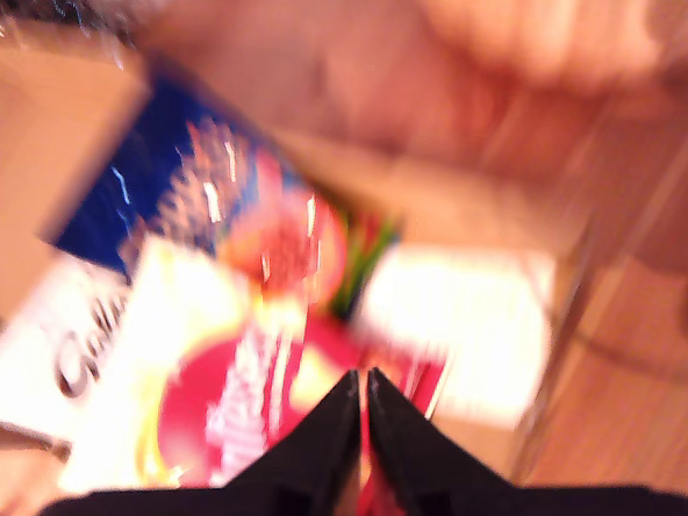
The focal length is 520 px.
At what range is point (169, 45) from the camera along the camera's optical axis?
37.2 centimetres

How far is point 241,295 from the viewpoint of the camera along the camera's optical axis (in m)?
0.230

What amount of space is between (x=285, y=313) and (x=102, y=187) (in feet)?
0.314

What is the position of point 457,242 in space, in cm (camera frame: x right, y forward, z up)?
(5.8, 26.7, 0.8)

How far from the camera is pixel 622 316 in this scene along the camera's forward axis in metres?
0.237

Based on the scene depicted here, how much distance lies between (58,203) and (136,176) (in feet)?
0.310

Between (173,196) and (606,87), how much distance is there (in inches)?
8.70

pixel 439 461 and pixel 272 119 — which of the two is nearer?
pixel 439 461

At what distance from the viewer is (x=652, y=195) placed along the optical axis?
24.9 centimetres

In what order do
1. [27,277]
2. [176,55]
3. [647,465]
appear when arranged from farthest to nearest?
[176,55] > [27,277] > [647,465]

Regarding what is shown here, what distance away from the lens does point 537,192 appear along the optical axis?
265 millimetres

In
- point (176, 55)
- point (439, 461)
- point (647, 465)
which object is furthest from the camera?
point (176, 55)

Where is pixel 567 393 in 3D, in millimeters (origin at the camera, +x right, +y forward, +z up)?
(100, 235, -61)

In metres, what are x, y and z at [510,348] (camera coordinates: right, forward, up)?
(0.078, 0.246, -0.042)

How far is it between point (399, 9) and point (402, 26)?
0.012 m

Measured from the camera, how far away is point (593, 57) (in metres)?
0.272

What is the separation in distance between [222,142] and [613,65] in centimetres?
20.0

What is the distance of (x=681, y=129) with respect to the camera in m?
0.254

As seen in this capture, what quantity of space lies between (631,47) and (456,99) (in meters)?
0.088

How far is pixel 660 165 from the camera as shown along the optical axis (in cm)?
25.2

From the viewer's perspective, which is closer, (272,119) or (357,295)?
(357,295)

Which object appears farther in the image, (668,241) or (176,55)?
(176,55)

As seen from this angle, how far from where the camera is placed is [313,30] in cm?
33.8
